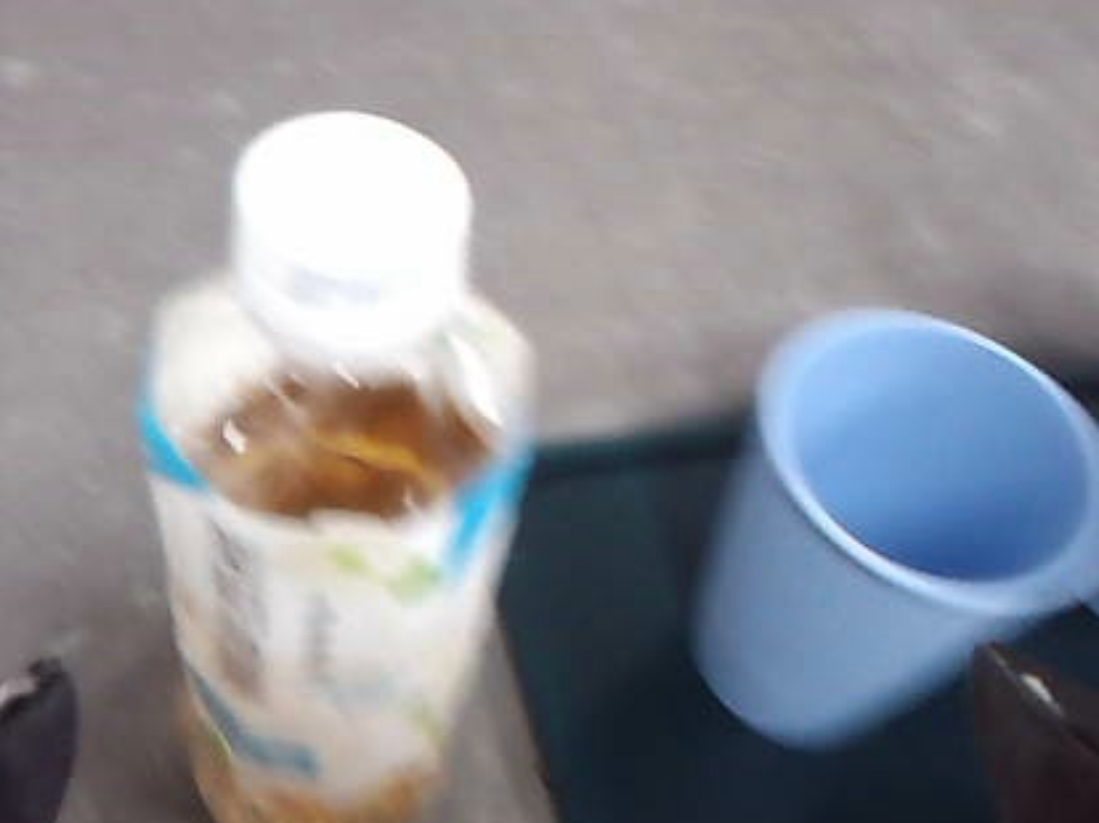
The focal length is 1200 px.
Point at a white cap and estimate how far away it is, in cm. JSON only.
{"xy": [351, 203], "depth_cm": 15.8}
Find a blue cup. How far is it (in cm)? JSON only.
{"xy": [927, 500], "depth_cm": 33.3}
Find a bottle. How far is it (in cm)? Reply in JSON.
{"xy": [338, 396], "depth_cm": 17.0}
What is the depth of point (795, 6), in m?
0.587
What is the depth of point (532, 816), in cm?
32.6
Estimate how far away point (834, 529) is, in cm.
26.1
